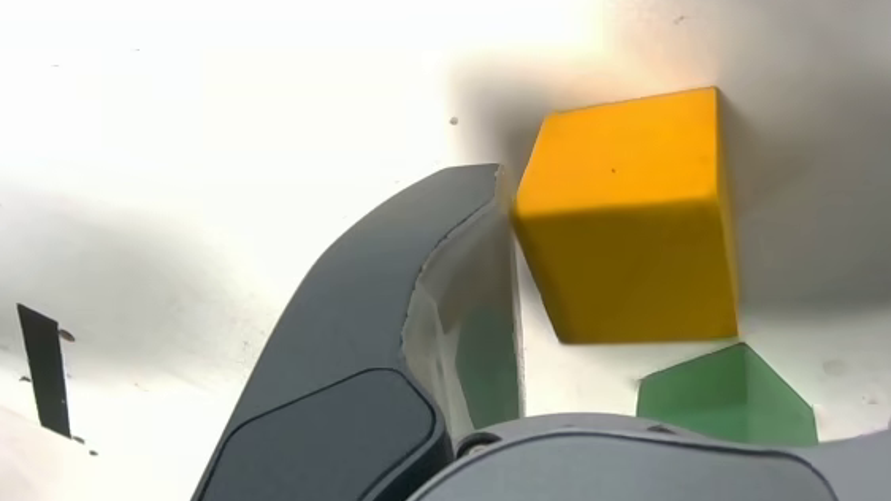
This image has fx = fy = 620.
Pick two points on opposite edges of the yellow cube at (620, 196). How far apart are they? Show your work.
Real size ≈ 5.4 cm
Edges: (609, 104), (638, 342)
Size in pixels = √((638 − 609)² + (342 − 104)²) = 240 px
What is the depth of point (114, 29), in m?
0.168
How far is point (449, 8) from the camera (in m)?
0.141
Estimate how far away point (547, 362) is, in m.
0.217
